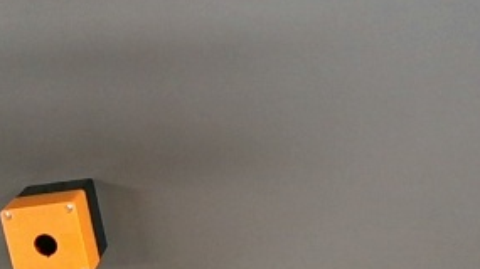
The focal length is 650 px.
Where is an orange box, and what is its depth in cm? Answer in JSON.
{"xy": [53, 226], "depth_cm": 60.2}
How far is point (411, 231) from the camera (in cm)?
65.5
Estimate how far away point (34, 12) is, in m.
0.620
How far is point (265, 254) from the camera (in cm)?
66.7
